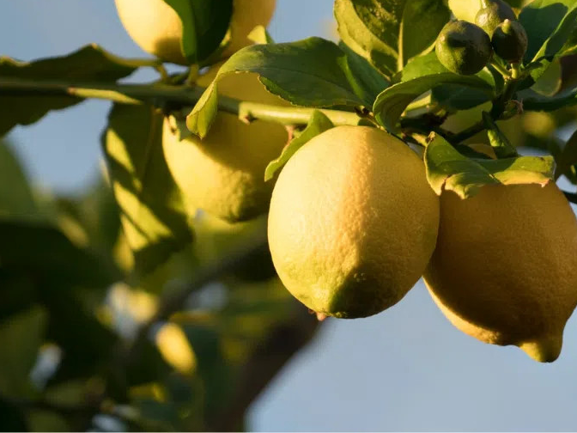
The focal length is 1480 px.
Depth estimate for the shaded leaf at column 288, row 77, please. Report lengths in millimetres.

613 mm

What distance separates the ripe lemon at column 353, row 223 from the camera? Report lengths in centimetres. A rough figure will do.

58 cm

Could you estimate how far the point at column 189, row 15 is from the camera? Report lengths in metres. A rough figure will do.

0.69 m

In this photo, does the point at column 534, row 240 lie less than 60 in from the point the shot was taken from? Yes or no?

yes

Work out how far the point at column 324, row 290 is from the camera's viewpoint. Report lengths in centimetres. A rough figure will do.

58 cm

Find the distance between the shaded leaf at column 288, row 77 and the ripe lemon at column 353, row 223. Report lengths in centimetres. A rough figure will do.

7 cm

